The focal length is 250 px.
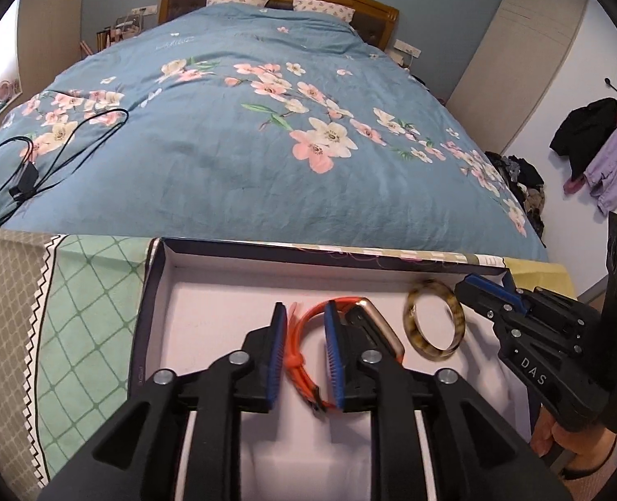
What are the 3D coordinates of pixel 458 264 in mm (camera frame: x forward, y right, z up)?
(179, 122, -12)

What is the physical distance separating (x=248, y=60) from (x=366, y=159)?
407 millimetres

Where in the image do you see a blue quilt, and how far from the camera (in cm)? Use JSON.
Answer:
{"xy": [241, 178], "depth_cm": 29.5}

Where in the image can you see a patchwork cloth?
[78, 316]

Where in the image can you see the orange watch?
[303,349]

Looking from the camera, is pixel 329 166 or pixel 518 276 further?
pixel 329 166

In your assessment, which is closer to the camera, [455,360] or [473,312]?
[455,360]

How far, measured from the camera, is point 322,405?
0.368ft

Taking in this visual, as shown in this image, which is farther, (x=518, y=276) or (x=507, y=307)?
(x=518, y=276)

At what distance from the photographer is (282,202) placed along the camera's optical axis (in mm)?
312

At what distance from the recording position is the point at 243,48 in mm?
521

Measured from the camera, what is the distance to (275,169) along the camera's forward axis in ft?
1.013

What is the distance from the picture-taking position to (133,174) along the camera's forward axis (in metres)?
0.241

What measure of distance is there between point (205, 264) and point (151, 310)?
0.042 metres

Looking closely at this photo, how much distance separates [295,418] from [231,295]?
82mm

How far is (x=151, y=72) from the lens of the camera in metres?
0.442

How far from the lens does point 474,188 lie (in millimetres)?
522

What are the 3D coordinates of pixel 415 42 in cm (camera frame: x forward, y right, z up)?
(143.6, 92.0, 175.1)

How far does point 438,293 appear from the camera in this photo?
0.613 feet

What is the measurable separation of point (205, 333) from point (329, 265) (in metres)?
0.084

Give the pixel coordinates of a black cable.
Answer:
[26, 183]
